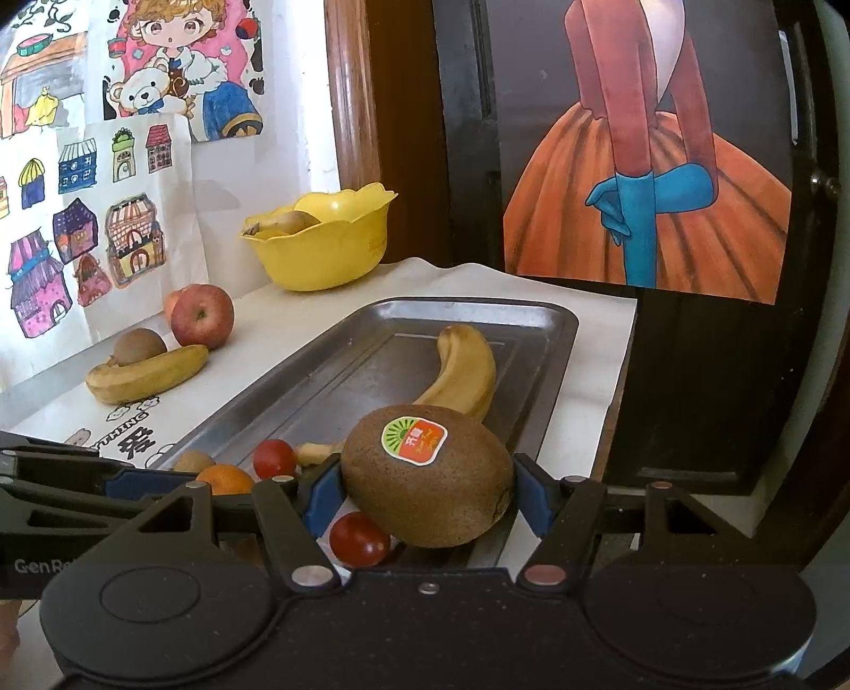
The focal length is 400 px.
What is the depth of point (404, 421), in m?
0.126
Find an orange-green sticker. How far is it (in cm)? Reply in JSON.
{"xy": [411, 439], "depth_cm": 12.0}
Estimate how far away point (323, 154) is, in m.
0.570
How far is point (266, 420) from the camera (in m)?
0.260
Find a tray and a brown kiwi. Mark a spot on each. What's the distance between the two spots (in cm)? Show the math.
Tray: pixel (379, 358), depth: about 32.5 cm
Brown kiwi: pixel (447, 501), depth: about 11.3 cm
Gap across the image: about 6.6 cm
Depth gap = 32.5 - 11.3 = 21.2 cm
Distance = sqrt(gap across the image^2 + depth gap^2) = sqrt(6.6^2 + 21.2^2) = 22.2 cm
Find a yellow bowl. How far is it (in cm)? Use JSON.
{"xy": [329, 255], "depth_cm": 44.7}
